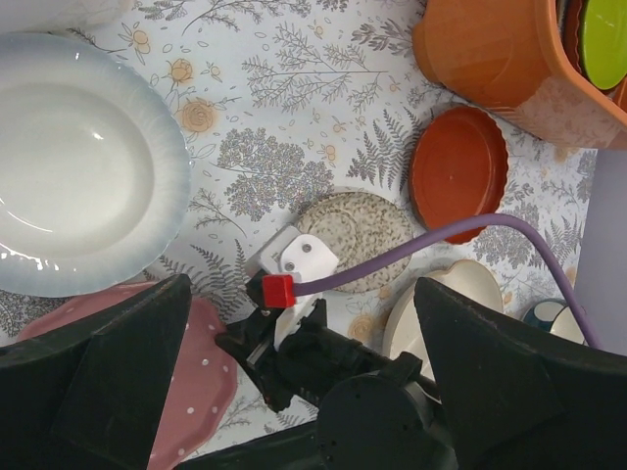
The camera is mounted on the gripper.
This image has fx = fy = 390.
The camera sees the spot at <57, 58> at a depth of 263 millimeters.
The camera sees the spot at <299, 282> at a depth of 235 millimeters.
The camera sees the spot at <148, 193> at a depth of 312 millimeters.
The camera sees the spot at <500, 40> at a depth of 334 millimeters.
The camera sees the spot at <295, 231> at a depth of 255 millimeters.
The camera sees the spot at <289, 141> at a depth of 387 millimeters.
